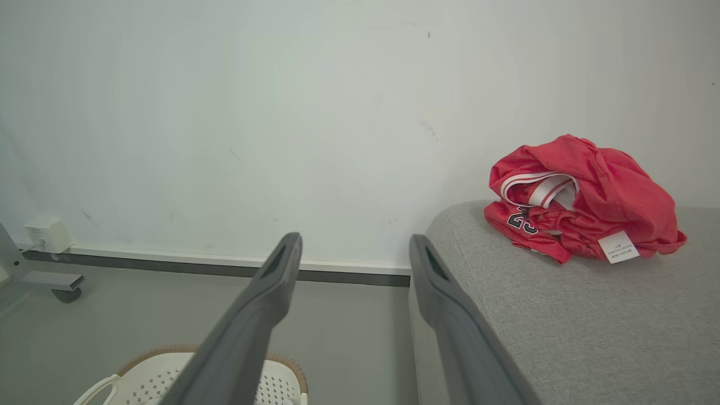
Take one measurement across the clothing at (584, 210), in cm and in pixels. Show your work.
Physical span ≈ 13.3 cm
Edges: (580, 139), (587, 256)
Apparent span = sqrt((587 - 580)^2 + (256 - 139)^2) = 117 px
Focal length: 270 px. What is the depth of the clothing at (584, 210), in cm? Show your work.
Depth = focal length * physical span / apparent span = 270 * 13.3 / 117 = 30.7 cm
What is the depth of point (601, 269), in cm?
28.7
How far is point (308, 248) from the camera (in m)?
0.736
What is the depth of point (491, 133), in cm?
54.8
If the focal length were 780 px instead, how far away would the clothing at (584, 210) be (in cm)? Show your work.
Depth = focal length * physical span / apparent span = 780 * 13.3 / 117 = 88.7 cm
